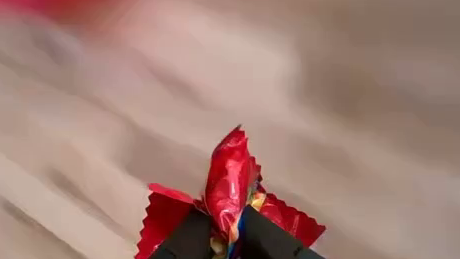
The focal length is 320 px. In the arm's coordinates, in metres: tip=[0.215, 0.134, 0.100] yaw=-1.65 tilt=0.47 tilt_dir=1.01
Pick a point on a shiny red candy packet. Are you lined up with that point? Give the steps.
Shiny red candy packet: pixel (231, 187)
Where the gripper would land: (283, 167)
Gap right in the image ≈ 0.006 m, ignoring height (the point only appears left of the landing spot because of the viewpoint)
Gap up in the image ≈ 0.014 m, ignoring height (the point only appears below the landing spot because of the viewpoint)
Image right, in the arm's axes = (cos(yaw), sin(yaw)) = (cos(-1.65), sin(-1.65)) = (-0.079, -0.997)
Image up, in the arm's axes = (-sin(yaw), cos(yaw)) = (0.997, -0.079)
Move = gap right · image right + gap up · image up = 0.006 · (-0.079, -0.997) + 0.014 · (0.997, -0.079) = (0.013, -0.007) m
Goal = tip + move = (0.215, 0.134) + (0.013, -0.007) = (0.228, 0.127) m
Distance to move = √(0.013² + (-0.007)²) = 0.015 m
Lined up (within 0.02 m)? 0.015 < 0.02, so yes
